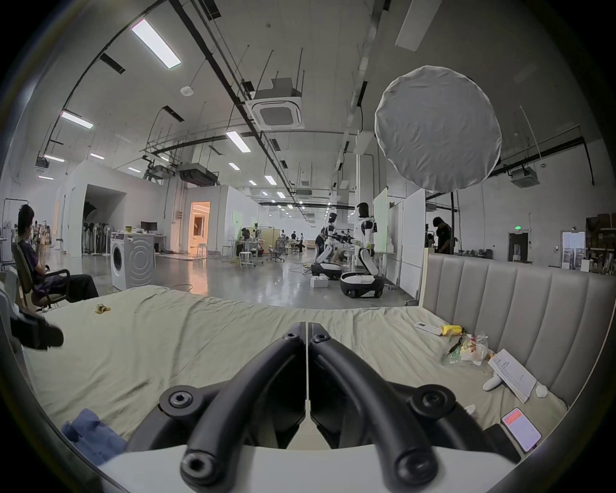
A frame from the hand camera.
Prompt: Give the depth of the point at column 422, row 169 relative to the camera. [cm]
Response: 97.4

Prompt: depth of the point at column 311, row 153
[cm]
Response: 691.4

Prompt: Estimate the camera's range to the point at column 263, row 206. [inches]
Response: 292.9

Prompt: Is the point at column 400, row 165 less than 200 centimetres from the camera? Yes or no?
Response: yes

